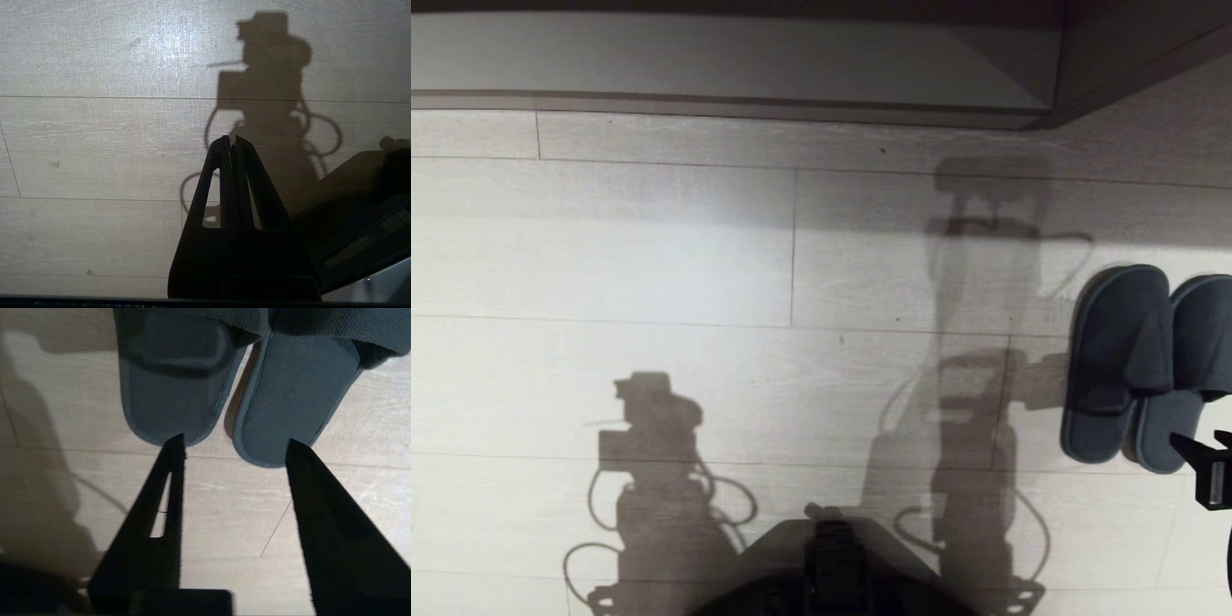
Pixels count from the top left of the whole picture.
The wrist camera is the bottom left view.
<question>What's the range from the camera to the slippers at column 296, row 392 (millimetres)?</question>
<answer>232</answer>
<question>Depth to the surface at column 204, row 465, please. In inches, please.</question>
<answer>12</answer>
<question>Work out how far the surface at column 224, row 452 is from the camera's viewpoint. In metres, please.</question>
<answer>0.29</answer>
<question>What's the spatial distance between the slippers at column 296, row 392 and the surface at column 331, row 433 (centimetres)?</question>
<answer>8</answer>
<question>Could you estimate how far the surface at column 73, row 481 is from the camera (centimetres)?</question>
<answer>30</answer>
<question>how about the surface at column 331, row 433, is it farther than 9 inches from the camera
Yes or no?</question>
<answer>yes</answer>
